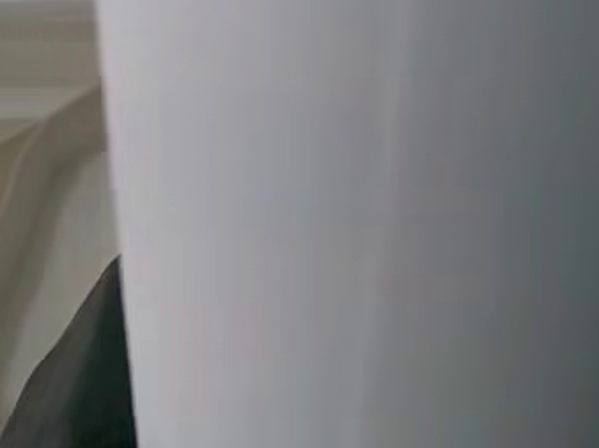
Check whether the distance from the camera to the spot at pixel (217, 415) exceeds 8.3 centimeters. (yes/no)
no
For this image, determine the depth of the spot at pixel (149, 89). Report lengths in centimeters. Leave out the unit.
5.7
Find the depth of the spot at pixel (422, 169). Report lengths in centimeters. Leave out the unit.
5.1
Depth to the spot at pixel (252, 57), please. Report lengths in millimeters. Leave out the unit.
51
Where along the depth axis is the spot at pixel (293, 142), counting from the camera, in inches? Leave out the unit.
2.1
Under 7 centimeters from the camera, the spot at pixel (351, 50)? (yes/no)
yes
